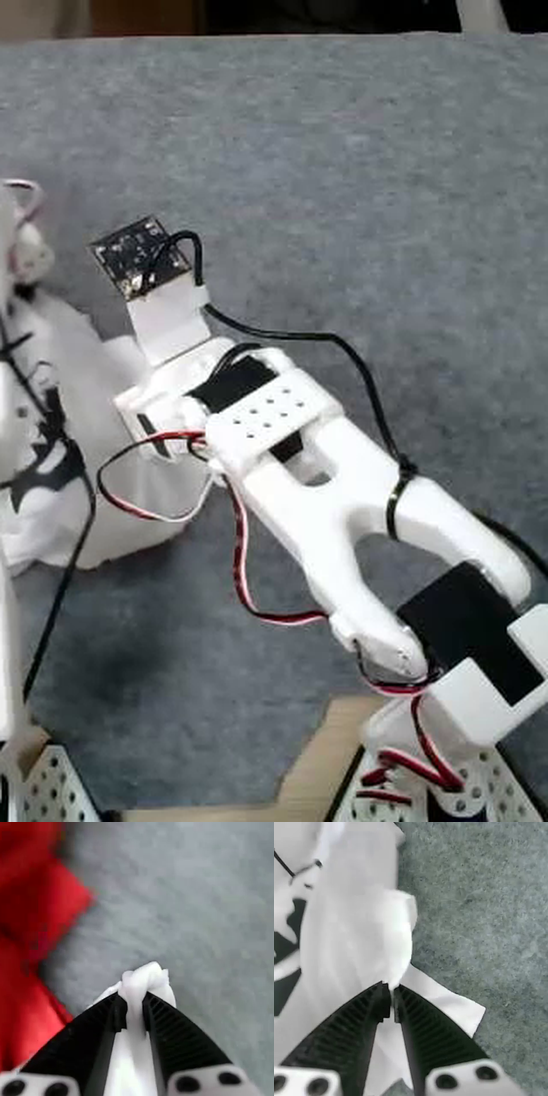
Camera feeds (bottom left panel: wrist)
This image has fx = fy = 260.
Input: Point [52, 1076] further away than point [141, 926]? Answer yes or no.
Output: No
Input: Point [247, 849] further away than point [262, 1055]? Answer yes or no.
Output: No
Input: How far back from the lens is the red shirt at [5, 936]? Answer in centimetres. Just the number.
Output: 11.7
